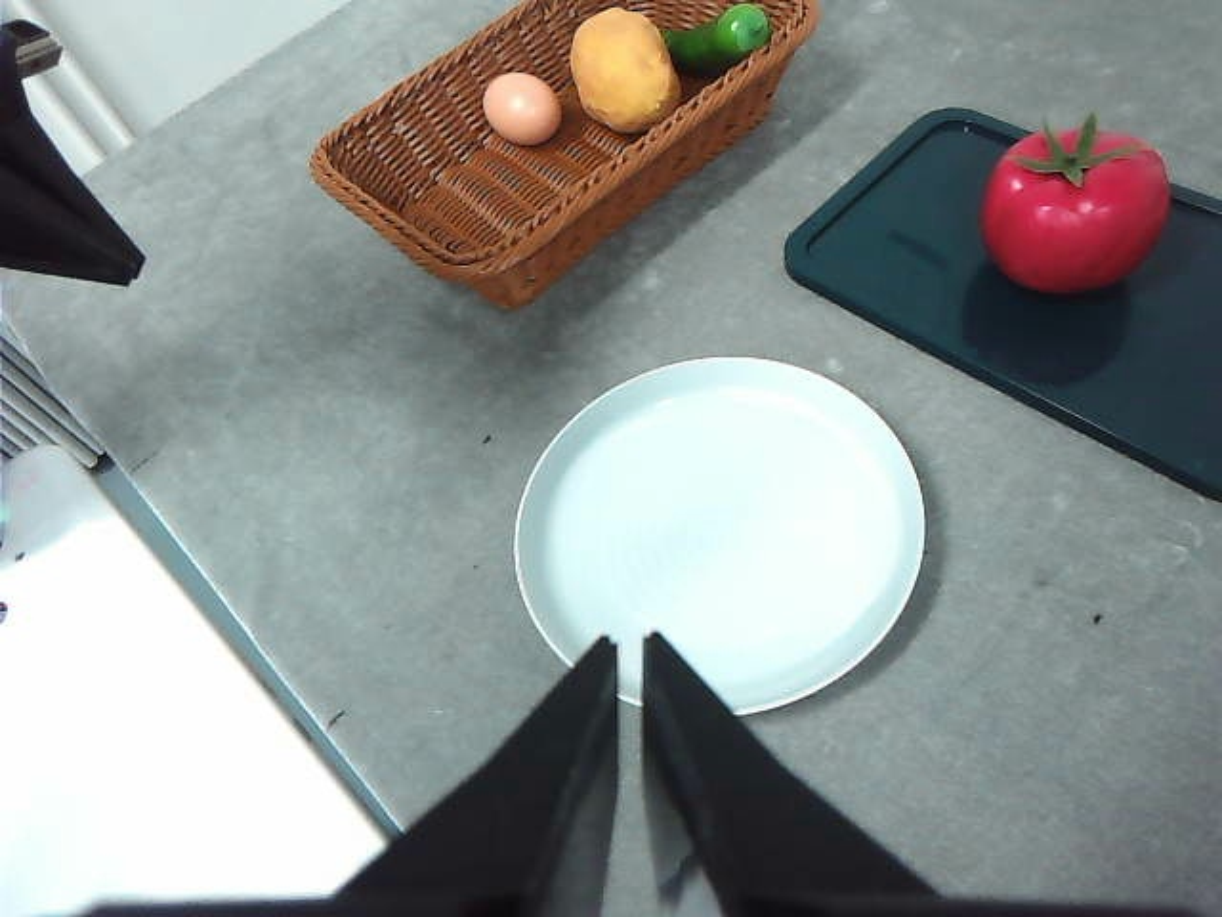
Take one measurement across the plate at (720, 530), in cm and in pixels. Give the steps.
Actual size ≈ 18.6 cm
Edges: (519, 507), (923, 558)
Size in pixels = √((923 - 519)² + (558 - 507)²) = 407 px
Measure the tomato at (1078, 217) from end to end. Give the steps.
Actual size ≈ 7.6 cm
Edges: (1056, 134), (1097, 289)
Size in pixels = √((1097 - 1056)² + (289 - 134)²) = 160 px
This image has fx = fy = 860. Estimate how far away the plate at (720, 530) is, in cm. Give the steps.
Depth = focal length × actual size / size in pixels = 860 × 18.6 / 407 = 39.3 cm
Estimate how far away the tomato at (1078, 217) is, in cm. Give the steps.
Depth = focal length × actual size / size in pixels = 860 × 7.6 / 160 = 40.9 cm
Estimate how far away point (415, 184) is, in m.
0.591
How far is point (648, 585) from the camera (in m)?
0.395
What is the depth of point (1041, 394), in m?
0.405
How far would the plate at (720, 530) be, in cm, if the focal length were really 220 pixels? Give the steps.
Depth = focal length × actual size / size in pixels = 220 × 18.6 / 407 = 10.1 cm
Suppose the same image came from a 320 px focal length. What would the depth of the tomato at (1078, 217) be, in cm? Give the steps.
Depth = focal length × actual size / size in pixels = 320 × 7.6 / 160 = 15.2 cm
